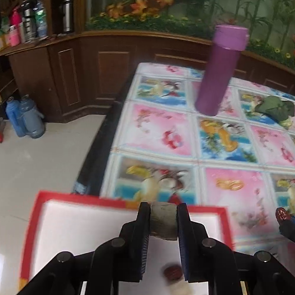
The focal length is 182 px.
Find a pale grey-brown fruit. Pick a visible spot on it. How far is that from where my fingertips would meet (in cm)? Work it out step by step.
Where the fingertips would meet: at (163, 208), depth ≈ 13.1 cm
Pale grey-brown fruit: at (163, 220), depth ≈ 11.8 cm
Forward = object depth − fingertip depth = 11.8 − 13.1 = -1.3 cm
Right of the fingertips ≈ 0.0 cm
Down from the fingertips ≈ 0.6 cm
Total distance = √(forward² + right² + down²) = √((-1.3)² + 0.0² + 0.6²) = 1.4 cm
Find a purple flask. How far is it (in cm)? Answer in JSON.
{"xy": [219, 70], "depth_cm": 32.4}
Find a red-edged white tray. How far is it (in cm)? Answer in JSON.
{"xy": [95, 226], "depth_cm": 21.4}
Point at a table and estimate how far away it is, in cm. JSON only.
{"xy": [236, 153], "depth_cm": 35.0}
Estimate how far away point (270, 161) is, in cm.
35.1
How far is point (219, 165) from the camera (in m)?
0.33
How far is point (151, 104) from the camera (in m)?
0.40
